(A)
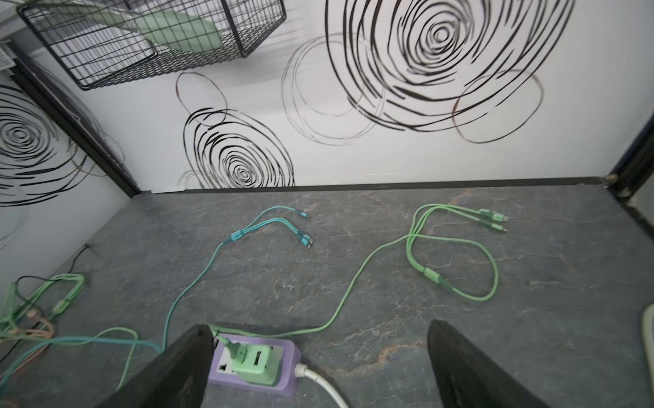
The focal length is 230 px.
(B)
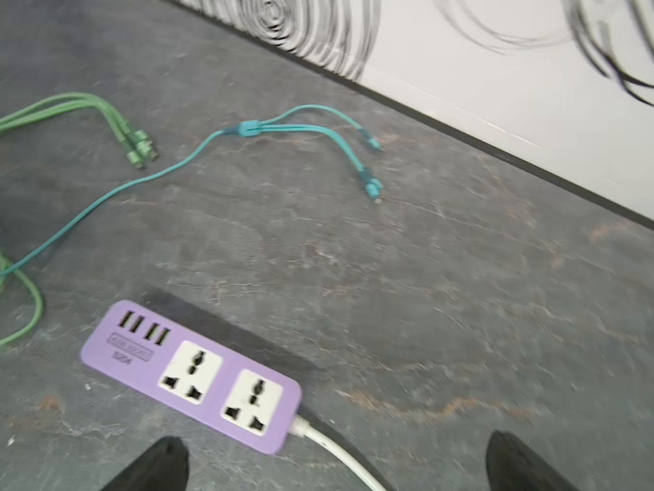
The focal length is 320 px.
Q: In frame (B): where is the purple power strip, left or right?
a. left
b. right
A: a
